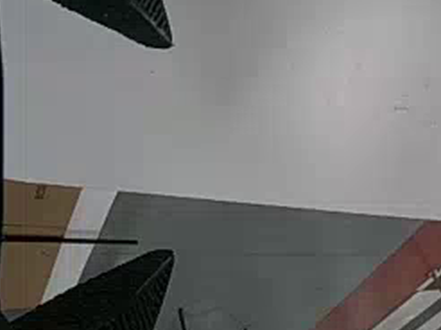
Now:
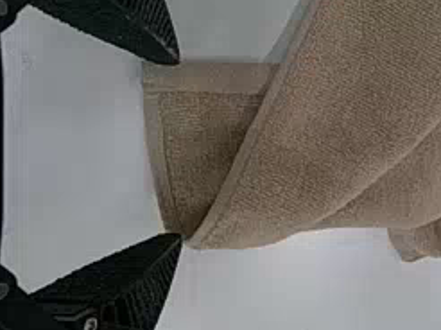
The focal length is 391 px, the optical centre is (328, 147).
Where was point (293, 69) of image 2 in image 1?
out of view
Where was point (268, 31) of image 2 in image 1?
out of view
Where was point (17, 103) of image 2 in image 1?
out of view
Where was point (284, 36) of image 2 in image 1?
out of view
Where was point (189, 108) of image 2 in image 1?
out of view
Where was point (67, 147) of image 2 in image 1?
out of view
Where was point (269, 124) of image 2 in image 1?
out of view
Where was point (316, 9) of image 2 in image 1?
out of view
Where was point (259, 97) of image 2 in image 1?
out of view
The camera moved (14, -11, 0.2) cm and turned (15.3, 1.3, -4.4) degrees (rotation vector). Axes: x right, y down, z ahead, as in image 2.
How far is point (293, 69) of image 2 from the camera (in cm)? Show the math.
Match in image 1: out of view, so can't triangulate
Depth by eye ≈ 21.0 cm
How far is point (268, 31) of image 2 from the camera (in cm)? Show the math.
Match in image 1: out of view, so can't triangulate
Depth by eye ≈ 20.4 cm
